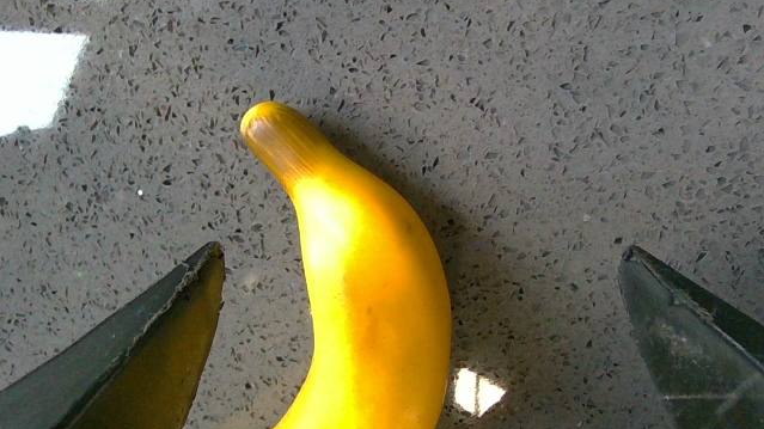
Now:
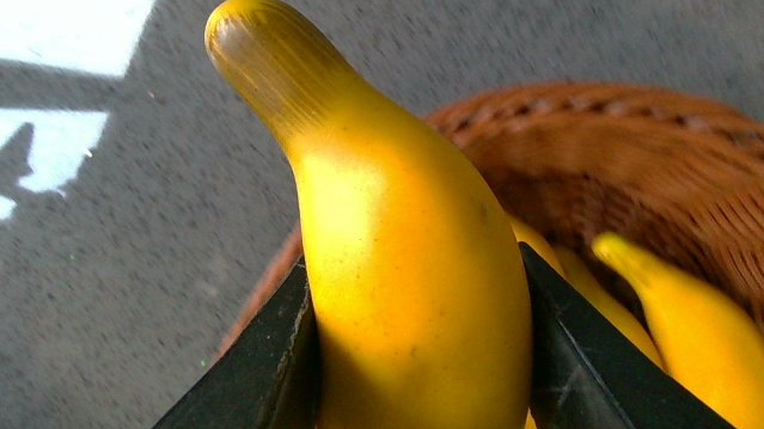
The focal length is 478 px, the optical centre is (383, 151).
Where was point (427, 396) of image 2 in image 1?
moved
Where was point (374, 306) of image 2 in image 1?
moved
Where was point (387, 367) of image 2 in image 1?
moved
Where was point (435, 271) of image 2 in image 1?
moved
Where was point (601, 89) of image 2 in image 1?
out of view
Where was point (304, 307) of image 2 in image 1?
on the gripper
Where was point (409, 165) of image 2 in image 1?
moved
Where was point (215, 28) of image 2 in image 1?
moved
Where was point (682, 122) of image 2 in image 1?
out of view
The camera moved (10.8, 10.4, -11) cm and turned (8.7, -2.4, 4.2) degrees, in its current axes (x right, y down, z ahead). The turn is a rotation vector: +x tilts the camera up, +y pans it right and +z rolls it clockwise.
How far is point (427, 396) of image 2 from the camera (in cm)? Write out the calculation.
Same point in image 1: it moved, so can't triangulate
Estimated depth ≈ 7.0 cm
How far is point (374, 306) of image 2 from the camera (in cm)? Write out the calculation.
Same point in image 1: it moved, so can't triangulate
Estimated depth ≈ 7.2 cm
